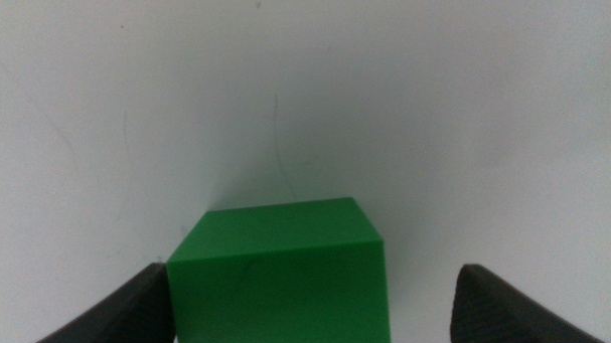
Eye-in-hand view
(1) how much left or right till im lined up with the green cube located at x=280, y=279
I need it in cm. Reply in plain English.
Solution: Looks like 0.8 centimeters to the left.
